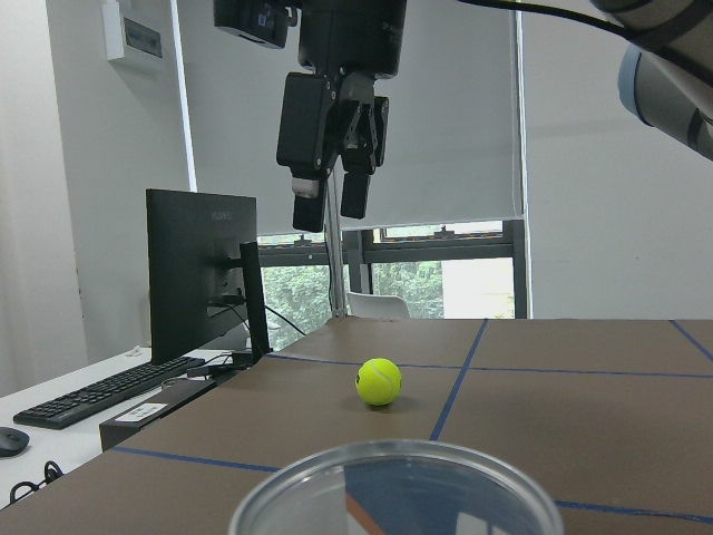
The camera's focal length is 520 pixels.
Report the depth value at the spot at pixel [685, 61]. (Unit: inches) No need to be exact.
approx. 12 in
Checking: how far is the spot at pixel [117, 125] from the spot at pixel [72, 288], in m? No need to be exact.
approx. 0.75 m
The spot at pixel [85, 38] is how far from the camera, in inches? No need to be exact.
approx. 84 in
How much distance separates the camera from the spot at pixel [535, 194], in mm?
approx. 2288 mm
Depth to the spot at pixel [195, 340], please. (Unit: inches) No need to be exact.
approx. 41 in
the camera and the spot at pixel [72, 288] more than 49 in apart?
yep
